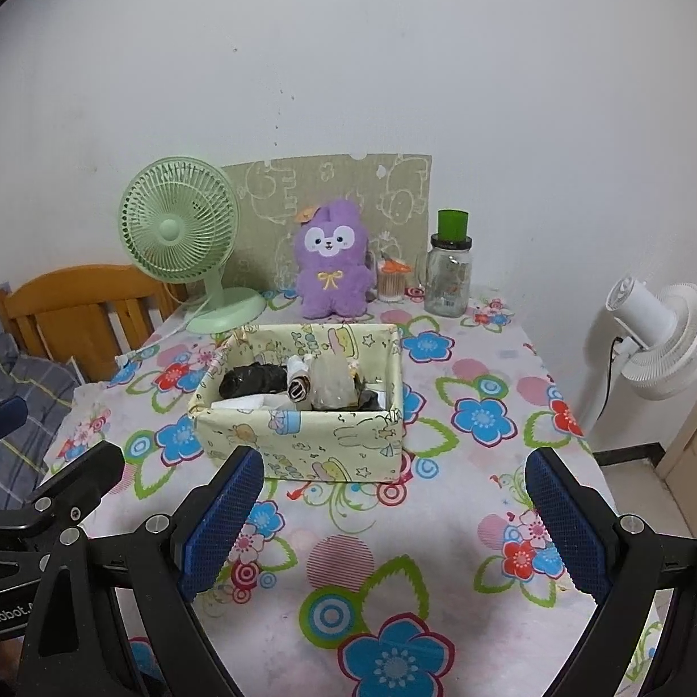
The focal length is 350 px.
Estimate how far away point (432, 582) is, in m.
0.246
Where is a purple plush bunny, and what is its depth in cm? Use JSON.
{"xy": [334, 278], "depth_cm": 59.2}
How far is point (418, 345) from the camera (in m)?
0.546
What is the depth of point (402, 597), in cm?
23.4
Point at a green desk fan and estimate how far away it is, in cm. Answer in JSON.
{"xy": [180, 207], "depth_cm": 41.7}
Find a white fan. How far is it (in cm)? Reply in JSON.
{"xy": [672, 327], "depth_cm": 57.1}
